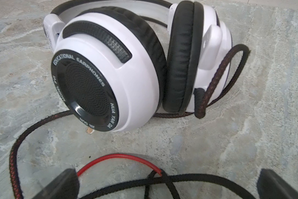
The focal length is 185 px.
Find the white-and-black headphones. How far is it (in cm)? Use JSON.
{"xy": [125, 67], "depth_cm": 12.2}
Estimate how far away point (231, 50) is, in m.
0.121
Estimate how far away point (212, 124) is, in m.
0.200
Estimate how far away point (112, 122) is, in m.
0.136
